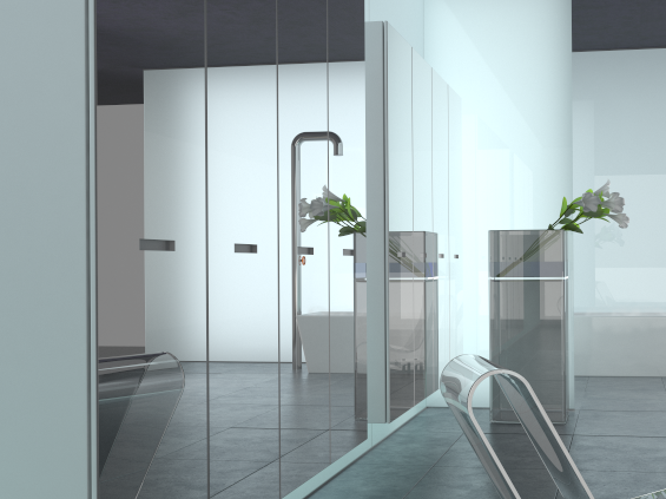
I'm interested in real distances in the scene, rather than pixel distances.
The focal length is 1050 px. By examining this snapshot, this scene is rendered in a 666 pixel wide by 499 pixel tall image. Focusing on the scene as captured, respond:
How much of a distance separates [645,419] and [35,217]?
6390mm

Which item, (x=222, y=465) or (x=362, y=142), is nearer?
(x=222, y=465)

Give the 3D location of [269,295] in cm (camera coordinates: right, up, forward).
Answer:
(-23, -17, 382)

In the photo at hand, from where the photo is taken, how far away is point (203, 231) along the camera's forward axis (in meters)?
3.24

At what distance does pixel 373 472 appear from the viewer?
6192mm

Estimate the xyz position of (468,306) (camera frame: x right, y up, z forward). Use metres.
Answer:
(1.16, -0.48, 8.84)

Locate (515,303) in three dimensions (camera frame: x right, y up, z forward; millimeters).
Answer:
(1405, -418, 7952)

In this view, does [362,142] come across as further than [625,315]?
No

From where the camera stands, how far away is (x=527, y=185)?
8.72m

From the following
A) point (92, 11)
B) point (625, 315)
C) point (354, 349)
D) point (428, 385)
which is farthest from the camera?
point (625, 315)

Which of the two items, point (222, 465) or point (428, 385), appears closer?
point (222, 465)

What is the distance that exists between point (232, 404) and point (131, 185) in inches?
38.3

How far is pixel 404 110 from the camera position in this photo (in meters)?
6.20

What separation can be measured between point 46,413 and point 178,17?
3.91 ft

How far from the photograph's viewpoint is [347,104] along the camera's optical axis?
4910 millimetres

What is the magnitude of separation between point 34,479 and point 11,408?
0.18 meters

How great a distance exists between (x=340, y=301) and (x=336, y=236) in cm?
30

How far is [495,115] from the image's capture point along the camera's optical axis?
880cm

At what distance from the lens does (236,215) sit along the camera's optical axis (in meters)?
3.51

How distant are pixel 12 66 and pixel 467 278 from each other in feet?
21.3

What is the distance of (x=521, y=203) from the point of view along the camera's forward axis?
28.6ft

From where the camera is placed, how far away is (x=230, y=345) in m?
3.45

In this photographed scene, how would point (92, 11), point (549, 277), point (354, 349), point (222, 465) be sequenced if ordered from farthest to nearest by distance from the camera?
point (549, 277) > point (354, 349) > point (222, 465) > point (92, 11)
